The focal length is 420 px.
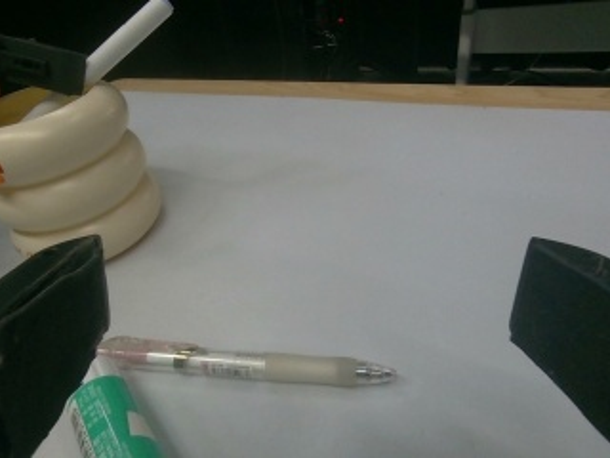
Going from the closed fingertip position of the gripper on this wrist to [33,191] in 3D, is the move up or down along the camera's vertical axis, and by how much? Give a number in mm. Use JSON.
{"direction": "up", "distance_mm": 27}

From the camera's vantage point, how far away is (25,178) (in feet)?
0.686

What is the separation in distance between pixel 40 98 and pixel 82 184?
0.093 m

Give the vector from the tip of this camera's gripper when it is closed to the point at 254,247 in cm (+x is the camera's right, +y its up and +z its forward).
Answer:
(-3.0, -0.5, 14.4)

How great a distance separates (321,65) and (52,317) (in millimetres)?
1963

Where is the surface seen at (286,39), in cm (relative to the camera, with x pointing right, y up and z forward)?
(-7.5, 75.6, 164.8)

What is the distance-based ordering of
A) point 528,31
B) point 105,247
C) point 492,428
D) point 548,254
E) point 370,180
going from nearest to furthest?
point 548,254 → point 492,428 → point 105,247 → point 370,180 → point 528,31

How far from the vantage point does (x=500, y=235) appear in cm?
23.9

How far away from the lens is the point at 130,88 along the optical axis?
61.0 centimetres

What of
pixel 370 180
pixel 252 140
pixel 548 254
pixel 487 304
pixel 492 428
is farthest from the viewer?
pixel 252 140

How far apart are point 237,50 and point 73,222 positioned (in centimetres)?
146.2

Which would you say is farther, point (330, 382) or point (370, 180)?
point (370, 180)

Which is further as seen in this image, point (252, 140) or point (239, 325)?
point (252, 140)

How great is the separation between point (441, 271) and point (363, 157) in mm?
131

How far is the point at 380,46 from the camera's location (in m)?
1.875

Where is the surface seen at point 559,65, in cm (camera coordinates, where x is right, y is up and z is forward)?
(103.2, 66.6, 178.6)

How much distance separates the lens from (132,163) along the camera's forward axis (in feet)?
0.817

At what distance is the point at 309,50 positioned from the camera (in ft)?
5.800

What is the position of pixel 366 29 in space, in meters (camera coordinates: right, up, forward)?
(0.269, 0.881, 1.859)

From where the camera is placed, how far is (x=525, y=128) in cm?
32.9

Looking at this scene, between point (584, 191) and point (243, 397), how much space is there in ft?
0.751

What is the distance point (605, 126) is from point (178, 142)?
0.348m

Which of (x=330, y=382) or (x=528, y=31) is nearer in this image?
(x=330, y=382)

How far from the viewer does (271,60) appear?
1.663 meters

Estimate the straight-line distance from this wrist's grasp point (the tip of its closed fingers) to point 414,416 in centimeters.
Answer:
9.4

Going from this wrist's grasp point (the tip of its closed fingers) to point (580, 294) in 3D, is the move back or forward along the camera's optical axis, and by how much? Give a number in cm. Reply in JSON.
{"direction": "back", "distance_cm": 4.1}

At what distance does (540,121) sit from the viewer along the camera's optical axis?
0.335 metres
